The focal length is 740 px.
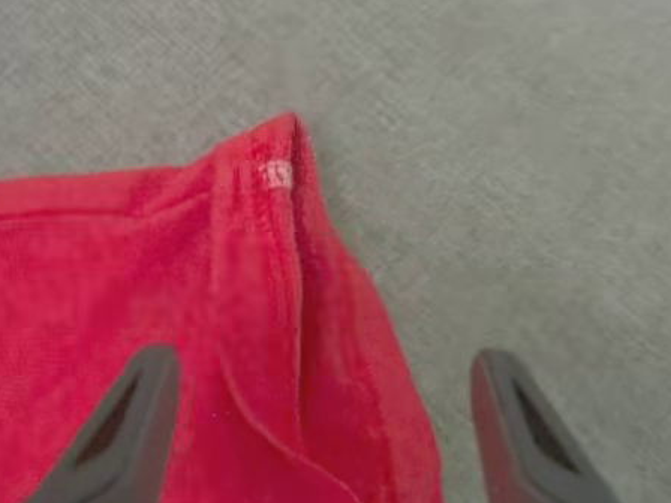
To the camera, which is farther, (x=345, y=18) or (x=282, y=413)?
(x=345, y=18)

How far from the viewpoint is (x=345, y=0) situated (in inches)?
8.37

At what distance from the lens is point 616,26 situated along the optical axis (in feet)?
0.712

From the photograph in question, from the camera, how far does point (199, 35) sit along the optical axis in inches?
8.07

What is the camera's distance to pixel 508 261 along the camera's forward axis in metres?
0.185

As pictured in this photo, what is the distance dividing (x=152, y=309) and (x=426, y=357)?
0.066 meters

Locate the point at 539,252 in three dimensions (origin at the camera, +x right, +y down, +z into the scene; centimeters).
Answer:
(5.1, 0.0, 18.6)

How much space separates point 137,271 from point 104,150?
37 mm

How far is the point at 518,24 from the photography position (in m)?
0.214

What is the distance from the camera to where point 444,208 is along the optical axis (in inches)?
7.45

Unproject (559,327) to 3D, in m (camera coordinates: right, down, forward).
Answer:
(0.054, 0.018, 0.179)

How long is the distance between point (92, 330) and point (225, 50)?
0.277 feet

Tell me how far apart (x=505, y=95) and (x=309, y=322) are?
0.279 ft

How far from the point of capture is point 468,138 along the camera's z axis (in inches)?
7.78

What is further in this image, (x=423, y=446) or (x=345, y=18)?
(x=345, y=18)

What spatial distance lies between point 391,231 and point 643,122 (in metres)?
0.078

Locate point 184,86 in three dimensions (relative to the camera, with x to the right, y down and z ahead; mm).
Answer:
(-40, -44, 199)

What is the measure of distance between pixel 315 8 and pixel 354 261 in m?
0.078

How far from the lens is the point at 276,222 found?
0.175m

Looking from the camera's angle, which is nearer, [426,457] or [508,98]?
[426,457]

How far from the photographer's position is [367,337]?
0.170 m
